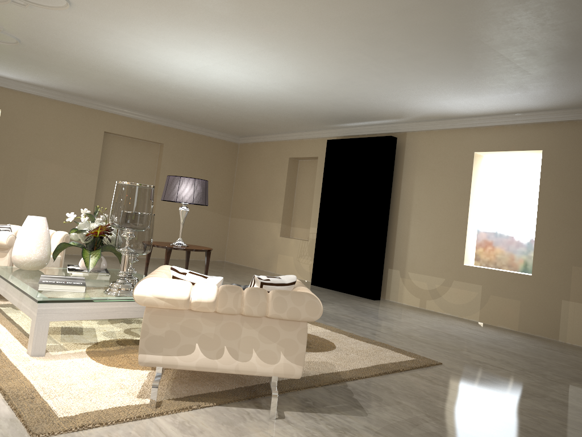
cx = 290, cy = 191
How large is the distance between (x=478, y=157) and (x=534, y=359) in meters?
2.68

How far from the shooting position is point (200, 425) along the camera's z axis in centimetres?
206

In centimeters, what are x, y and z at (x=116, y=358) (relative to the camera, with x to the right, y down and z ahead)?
(-96, 92, 278)

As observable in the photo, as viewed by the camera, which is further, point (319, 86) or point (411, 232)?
point (411, 232)

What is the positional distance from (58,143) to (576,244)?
22.5ft

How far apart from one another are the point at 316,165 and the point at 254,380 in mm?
5818

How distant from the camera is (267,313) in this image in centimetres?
227

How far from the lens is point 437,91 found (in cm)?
515

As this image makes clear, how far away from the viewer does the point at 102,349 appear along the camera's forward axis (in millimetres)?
2907

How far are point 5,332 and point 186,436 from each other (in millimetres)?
1709

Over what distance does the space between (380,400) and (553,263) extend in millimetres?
3380

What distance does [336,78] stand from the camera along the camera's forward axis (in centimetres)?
509

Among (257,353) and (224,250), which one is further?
(224,250)

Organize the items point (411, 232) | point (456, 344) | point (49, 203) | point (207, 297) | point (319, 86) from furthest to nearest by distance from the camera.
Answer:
point (49, 203), point (411, 232), point (319, 86), point (456, 344), point (207, 297)

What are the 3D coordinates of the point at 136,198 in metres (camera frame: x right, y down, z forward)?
(-0.93, 0.04, 3.03)

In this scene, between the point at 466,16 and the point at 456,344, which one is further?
the point at 456,344

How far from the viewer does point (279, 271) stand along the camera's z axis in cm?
828

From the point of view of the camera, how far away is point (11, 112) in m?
7.02

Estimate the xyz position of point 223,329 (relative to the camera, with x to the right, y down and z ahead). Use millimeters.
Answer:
(-305, 622, 2276)

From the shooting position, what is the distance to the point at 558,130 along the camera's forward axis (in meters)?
5.28

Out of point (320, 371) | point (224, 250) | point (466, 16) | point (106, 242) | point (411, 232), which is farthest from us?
point (224, 250)

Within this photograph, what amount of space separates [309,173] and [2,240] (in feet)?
17.3

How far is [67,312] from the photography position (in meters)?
2.73
